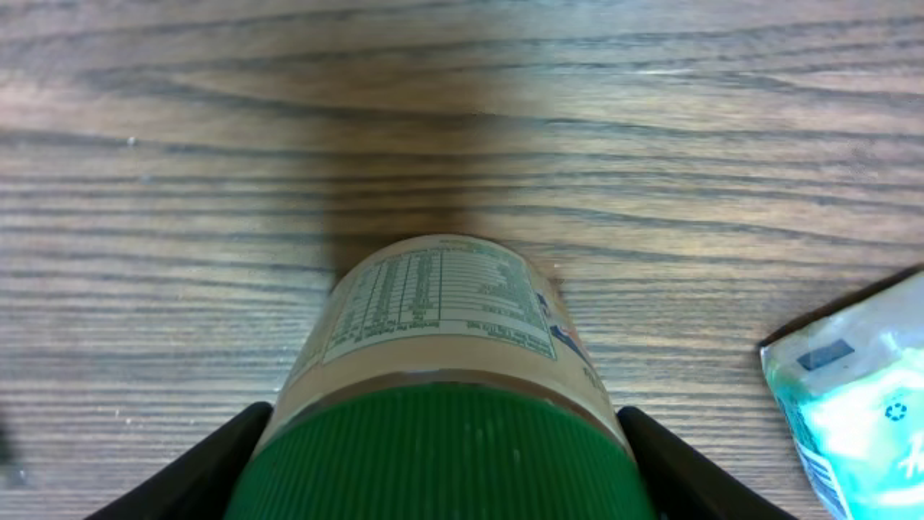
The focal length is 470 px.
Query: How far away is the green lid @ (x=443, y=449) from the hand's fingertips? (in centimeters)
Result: 3.8 cm.
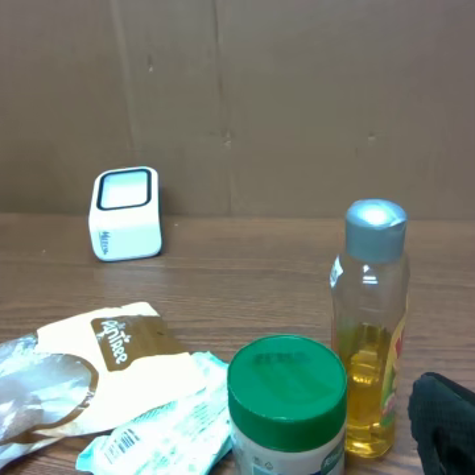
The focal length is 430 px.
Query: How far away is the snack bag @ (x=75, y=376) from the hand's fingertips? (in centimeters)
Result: 25.8 cm.
